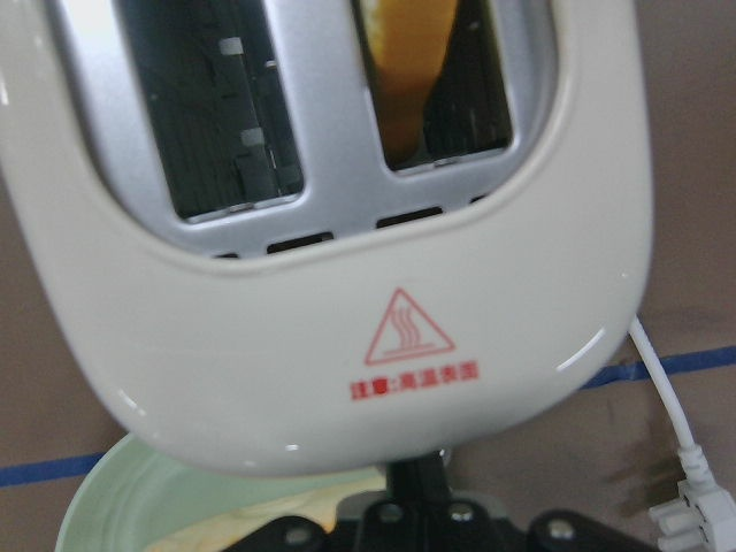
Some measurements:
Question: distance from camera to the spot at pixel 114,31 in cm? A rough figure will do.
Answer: 10

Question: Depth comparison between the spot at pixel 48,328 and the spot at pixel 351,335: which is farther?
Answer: spot at pixel 48,328

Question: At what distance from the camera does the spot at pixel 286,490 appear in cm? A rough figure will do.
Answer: 26

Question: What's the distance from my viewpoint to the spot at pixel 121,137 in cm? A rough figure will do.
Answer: 10

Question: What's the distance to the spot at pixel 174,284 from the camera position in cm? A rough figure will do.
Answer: 10

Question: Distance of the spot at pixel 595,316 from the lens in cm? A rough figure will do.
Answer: 11

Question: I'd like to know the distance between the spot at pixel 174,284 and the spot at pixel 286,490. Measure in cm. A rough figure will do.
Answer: 19

